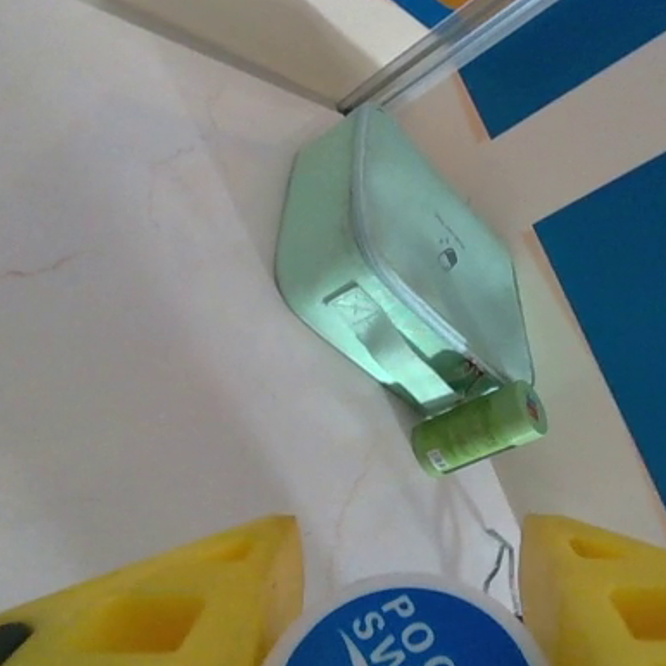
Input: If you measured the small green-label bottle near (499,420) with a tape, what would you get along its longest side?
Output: 0.116m.
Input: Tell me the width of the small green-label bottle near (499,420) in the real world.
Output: 0.047m.
